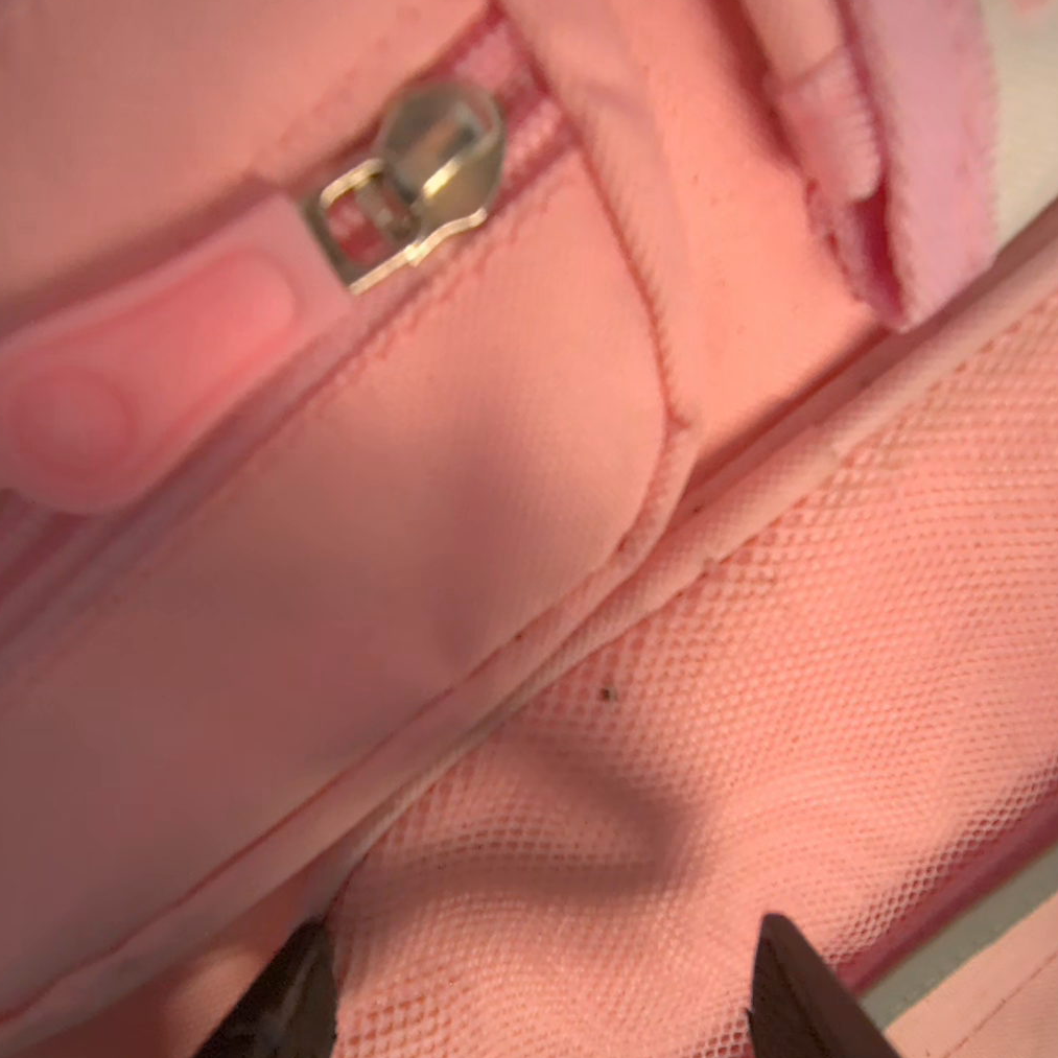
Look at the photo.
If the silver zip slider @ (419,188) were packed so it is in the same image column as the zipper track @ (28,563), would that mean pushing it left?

yes

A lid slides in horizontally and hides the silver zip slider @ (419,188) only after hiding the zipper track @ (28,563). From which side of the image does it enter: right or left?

left

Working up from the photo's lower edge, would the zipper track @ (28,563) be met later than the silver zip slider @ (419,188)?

no

